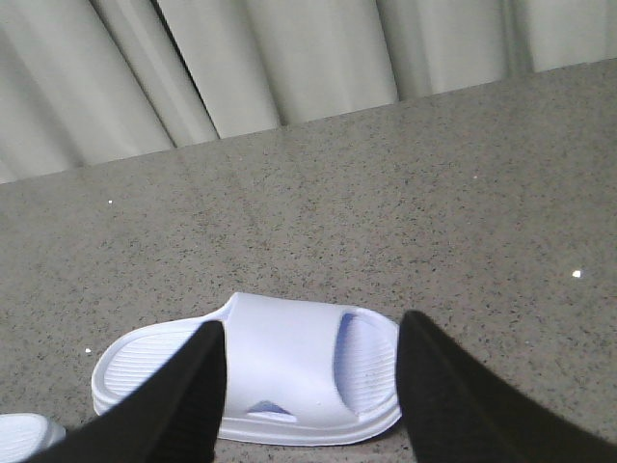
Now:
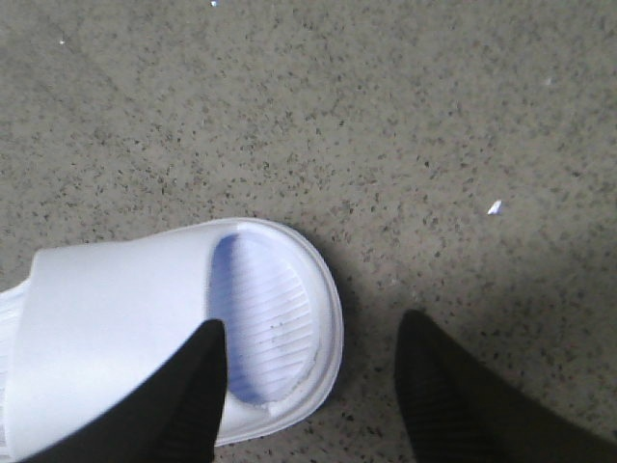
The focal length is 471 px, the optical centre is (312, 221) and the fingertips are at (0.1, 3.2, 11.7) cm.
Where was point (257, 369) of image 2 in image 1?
[354, 397]
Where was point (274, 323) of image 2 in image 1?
[368, 373]
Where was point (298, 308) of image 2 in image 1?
[387, 365]
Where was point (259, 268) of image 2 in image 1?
[365, 339]
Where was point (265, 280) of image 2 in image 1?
[367, 347]
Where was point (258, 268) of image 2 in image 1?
[364, 339]
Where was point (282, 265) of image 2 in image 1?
[381, 339]
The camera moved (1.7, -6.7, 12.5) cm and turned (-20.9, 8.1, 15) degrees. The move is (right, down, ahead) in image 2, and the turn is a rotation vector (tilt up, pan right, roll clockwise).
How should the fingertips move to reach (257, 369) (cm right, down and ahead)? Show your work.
In image 1: (354, 397)
Lens distortion: small
Corrected for the turn = (354, 397) rotated by (20.9, -8.1, -15) degrees = (306, 212)
Disparity in y = 212 - 369 = -157 px
Pixels from centre = 212 - 221 = -9 px
Depth = (focal length × move down - pixels from centre × move ahead) / disparity = (471 × (-6.7) - (-9) × 12.5) / (-157) = (-3155.7 - (-112.5)) / (-157) = -3043.2 / (-157) = 19.4 cm
Right of the camera = (x - centre x) × depth / focal length = (257 - 312) × 19.4 / 471 = -2.3 cm
Down from the camera = (y - centre y) × depth / focal length = (369 - 221) × 19.4 / 471 = 6.1 cm
Offset = (right, down, depth) - fingertips = (-2.3, 6.1, 19.4) - (0.1, 3.2, 11.7) = (-2.4, 2.9, 7.7) cm
Between the fingers? no
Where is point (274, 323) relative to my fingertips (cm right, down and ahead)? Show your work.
In image 1: (368, 373)
Lens distortion: small
Corrected for the turn = (368, 373) rotated by (20.9, -8.1, -15) degrees = (314, 187)
Disparity in y = 187 - 323 = -136 px
Pixels from centre = 187 - 221 = -34 px
Depth = (focal length × move down - pixels from centre × move ahead) / disparity = (471 × (-6.7) - (-34) × 12.5) / (-136) = (-3155.7 - (-425)) / (-136) = -2730.7 / (-136) = 20.1 cm
Right of the camera = (x - centre x) × depth / focal length = (274 - 312) × 20.1 / 471 = -1.6 cm
Down from the camera = (y - centre y) × depth / focal length = (323 - 221) × 20.1 / 471 = 4.4 cm
Offset = (right, down, depth) - fingertips = (-1.6, 4.4, 20.1) - (0.1, 3.2, 11.7) = (-1.7, 1.2, 8.4) cm
Between the fingers? no
